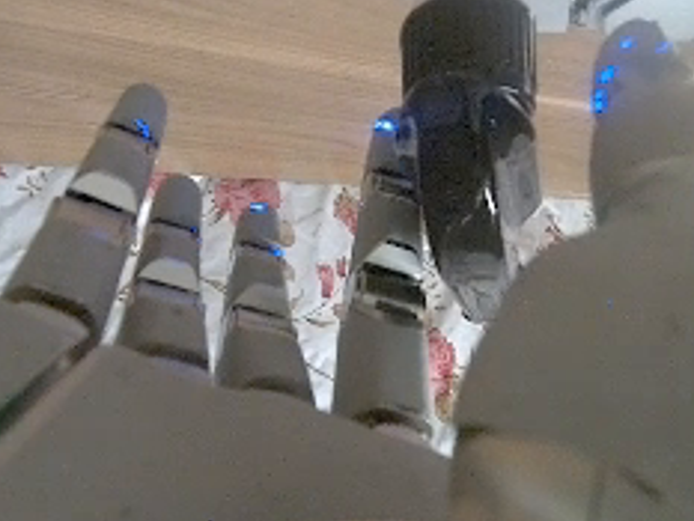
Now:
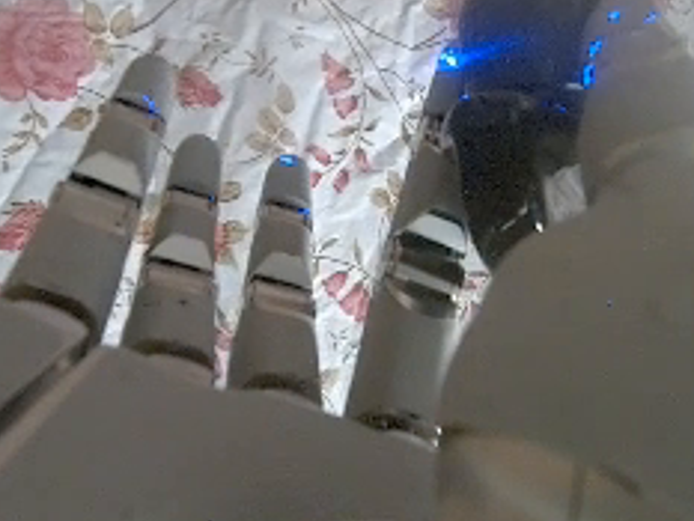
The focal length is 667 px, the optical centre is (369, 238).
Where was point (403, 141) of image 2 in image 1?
hidden
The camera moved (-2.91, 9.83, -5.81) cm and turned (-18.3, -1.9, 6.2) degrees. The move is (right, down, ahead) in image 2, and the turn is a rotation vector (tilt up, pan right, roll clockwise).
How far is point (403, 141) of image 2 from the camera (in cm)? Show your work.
Same point in image 1: hidden, so can't triangulate
Depth by eye ~ 60.5 cm
